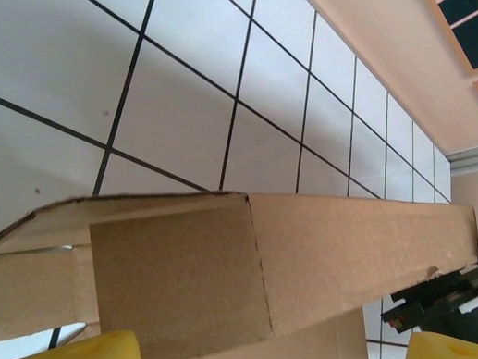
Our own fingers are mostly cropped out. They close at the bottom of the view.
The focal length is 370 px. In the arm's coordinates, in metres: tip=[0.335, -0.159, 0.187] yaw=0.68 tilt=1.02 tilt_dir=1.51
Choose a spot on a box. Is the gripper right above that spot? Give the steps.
Box: at (239, 290)
Spot straight below the gripper: (210, 341)
Gap right in the image ≈ 0.007 m
Gap up in the image ≈ 0.015 m
Image right, in the arm's axes = (cos(yaw), sin(yaw)) = (cos(0.68), sin(0.68)) = (0.778, 0.629)
Image up, in the arm's axes = (-sin(yaw), cos(yaw)) = (-0.629, 0.778)
Move = gap right × image right + gap up × image up = 0.007 × (0.778, 0.629) + 0.015 × (-0.629, 0.778) = (-0.004, 0.016) m
Target = tip + move = (0.335, -0.159) + (-0.004, 0.016) = (0.331, -0.143) m
Distance to move = √((-0.004)² + 0.016²) = 0.016 m
Lined up (within 0.02 m)? 0.016 < 0.02, so yes
